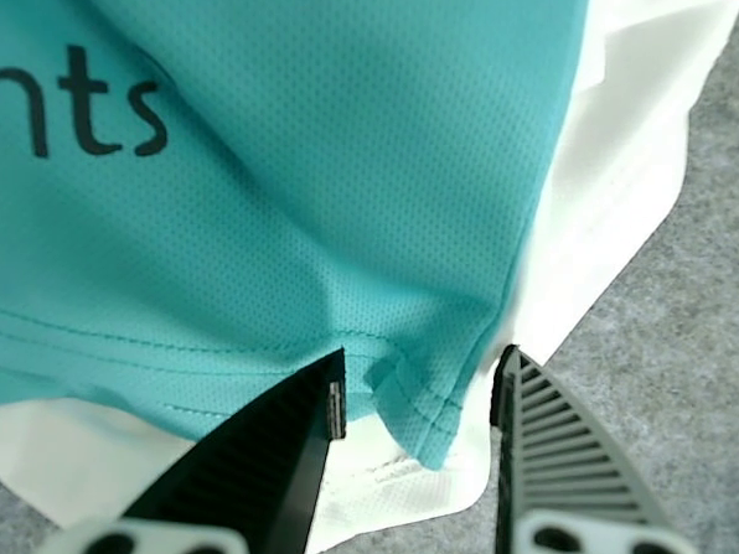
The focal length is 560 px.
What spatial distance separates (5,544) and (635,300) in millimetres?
183

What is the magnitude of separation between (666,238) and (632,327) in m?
0.024

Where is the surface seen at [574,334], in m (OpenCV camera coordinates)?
(0.053, 0.015, 0.146)

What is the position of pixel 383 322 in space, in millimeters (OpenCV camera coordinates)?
(3, 11, 129)

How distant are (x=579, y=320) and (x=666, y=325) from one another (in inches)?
0.88

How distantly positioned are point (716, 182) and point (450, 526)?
116 millimetres

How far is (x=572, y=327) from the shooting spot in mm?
141

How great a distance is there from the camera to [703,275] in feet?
0.462

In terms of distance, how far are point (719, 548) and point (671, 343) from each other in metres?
0.076

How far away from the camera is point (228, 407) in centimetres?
12.9

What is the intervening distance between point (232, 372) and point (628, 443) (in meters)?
0.111

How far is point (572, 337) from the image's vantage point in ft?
0.481

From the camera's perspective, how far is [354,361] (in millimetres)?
132

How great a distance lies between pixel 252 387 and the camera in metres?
0.128

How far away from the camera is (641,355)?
0.489 feet

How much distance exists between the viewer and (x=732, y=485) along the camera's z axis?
0.164 m

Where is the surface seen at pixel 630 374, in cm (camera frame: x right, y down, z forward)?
(6.9, 2.6, 15.1)

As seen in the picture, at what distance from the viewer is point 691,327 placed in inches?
5.74
